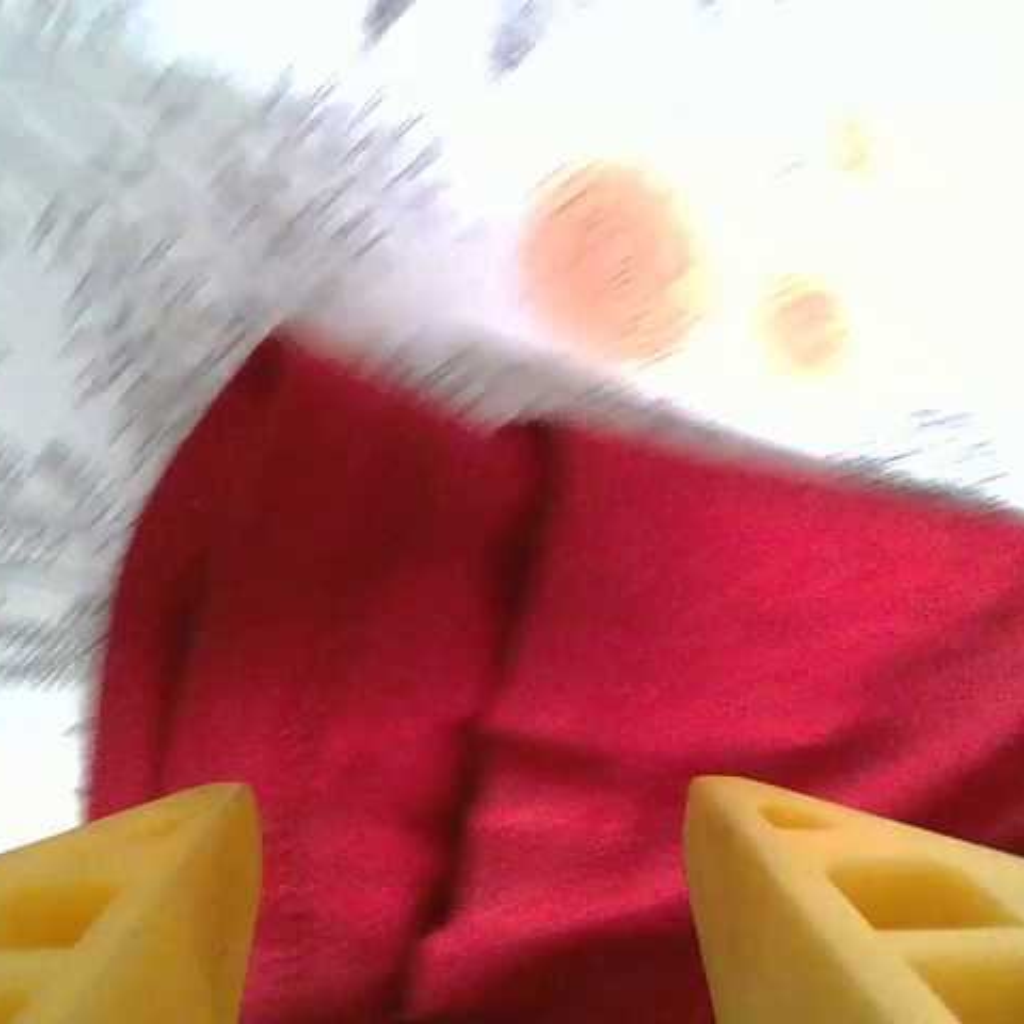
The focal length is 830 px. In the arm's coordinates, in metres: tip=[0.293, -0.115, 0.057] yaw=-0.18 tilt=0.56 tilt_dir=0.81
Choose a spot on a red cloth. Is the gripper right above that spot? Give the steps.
Red cloth: at (621, 641)
Going straight down, the gripper lands at: (383, 725)
Error right in the picture ≈ 0.043 m
Error up in the picture ≈ 0.012 m
Picture right, in the arm's axes = (cos(yaw), sin(yaw)) = (cos(-0.18), sin(-0.18)) = (0.984, -0.179)
Picture up, in the arm's axes = (-sin(yaw), cos(yaw)) = (0.179, 0.984)
Move = error right · picture right + error up · picture up = 0.043 · (0.984, -0.179) + 0.012 · (0.179, 0.984) = (0.044, 0.004) m
Goal = tip + move = (0.293, -0.115) + (0.044, 0.004) = (0.337, -0.111) m
Length of the move = √(0.044² + 0.004²) = 0.044 m
Lined up (within 0.02 m)? 0.044 ≥ 0.02, so no
